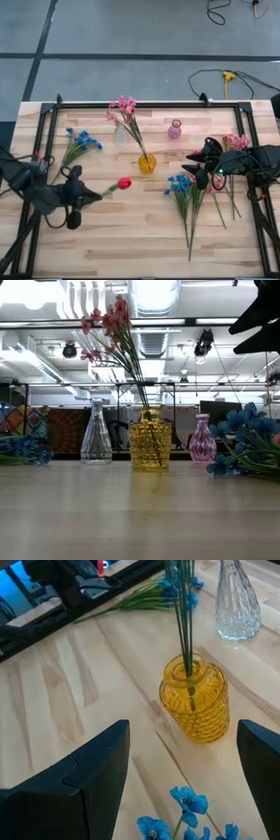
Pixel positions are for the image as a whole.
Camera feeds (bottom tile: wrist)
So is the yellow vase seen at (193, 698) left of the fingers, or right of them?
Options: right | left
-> right
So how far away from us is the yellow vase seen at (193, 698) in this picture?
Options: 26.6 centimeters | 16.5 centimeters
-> 26.6 centimeters
